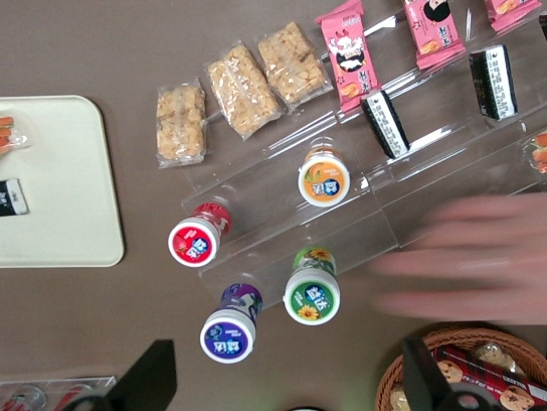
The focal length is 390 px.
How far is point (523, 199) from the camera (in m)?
0.307
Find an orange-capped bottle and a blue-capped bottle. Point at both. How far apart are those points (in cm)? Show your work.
Orange-capped bottle: at (325, 182), depth ≈ 41.2 cm
Blue-capped bottle: at (229, 333), depth ≈ 39.3 cm
Difference in the image plane ≈ 18.3 cm
Depth difference = 41.2 - 39.3 = 1.9 cm
Total distance = √(difference in the image plane² + depth difference²) = √(18.3² + 1.9²) = 18.4 cm
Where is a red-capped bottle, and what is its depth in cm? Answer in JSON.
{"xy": [194, 240], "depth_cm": 43.3}
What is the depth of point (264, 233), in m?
0.607
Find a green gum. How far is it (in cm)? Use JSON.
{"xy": [313, 293], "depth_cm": 37.8}
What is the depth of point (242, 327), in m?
0.392
